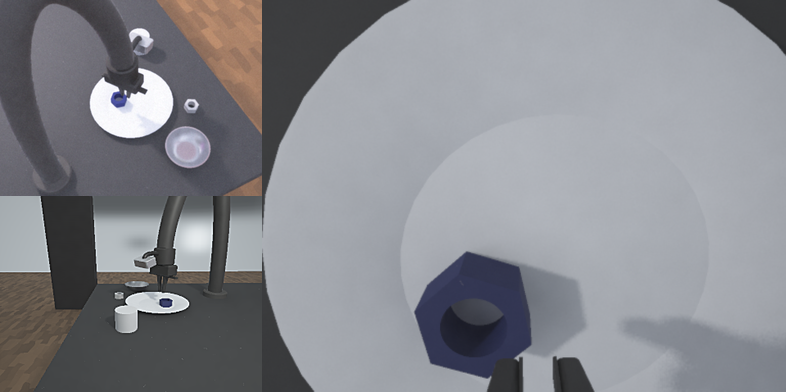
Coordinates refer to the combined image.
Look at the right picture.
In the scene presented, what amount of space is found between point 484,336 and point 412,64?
0.106 meters

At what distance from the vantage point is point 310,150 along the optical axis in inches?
5.09

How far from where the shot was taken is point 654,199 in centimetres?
14.6

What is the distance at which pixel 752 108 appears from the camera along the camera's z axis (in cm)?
12.9

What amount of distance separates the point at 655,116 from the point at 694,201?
0.125ft

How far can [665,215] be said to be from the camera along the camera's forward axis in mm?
148

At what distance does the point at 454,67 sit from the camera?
0.125 m

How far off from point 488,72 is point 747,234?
0.378 feet

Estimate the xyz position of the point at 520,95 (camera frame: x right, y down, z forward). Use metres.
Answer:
(-0.001, -0.035, 0.132)

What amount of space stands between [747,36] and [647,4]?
0.034 meters

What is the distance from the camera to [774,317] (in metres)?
0.151

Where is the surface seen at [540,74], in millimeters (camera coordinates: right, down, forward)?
(6, -42, 128)

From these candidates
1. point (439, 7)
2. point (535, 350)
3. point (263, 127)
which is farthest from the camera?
point (535, 350)

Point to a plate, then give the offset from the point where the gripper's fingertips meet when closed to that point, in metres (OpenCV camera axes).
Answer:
[542, 183], offset (0.003, -0.058, 0.028)

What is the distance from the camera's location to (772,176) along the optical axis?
0.448 ft

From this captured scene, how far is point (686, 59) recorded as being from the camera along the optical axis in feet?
0.411

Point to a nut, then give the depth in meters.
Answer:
[468, 338], 0.149 meters

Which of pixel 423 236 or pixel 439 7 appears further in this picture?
pixel 423 236

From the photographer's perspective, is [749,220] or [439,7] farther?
[749,220]
